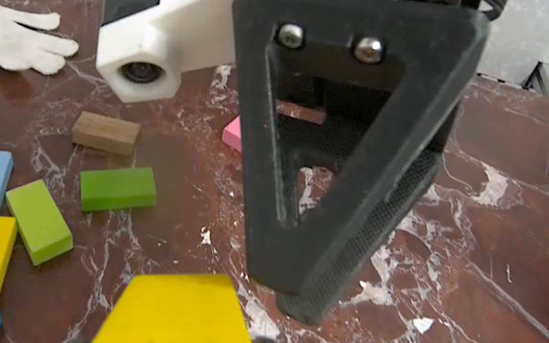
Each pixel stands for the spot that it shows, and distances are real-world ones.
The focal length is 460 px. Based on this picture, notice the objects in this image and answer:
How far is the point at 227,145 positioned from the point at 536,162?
0.325 metres

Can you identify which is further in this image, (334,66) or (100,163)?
(100,163)

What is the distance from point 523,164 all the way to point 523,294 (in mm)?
170

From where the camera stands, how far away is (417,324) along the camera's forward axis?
1.214 ft

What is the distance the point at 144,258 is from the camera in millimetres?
342

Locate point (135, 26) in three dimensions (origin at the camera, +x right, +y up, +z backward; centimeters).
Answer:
(-5.7, 5.6, -17.8)

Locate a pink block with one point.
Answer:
[232,133]

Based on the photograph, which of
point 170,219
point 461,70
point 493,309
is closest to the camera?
point 461,70

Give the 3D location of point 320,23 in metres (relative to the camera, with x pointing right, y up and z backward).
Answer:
(0.012, 0.039, -0.132)

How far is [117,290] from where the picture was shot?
1.047 feet

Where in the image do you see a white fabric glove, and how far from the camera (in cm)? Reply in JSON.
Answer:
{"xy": [1, 36], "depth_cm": 46.8}

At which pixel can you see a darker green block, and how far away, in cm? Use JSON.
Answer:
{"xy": [116, 188], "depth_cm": 36.0}

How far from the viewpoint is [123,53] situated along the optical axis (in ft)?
0.577

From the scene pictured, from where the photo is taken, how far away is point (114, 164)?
0.396m

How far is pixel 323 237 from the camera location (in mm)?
124

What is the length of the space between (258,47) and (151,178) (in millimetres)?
265

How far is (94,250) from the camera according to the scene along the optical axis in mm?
334

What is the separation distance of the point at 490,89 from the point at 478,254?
11.17 inches

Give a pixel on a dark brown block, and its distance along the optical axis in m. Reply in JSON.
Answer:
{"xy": [106, 133], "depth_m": 0.399}

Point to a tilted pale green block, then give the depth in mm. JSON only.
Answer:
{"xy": [38, 220], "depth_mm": 320}

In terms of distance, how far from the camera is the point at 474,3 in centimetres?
14.1
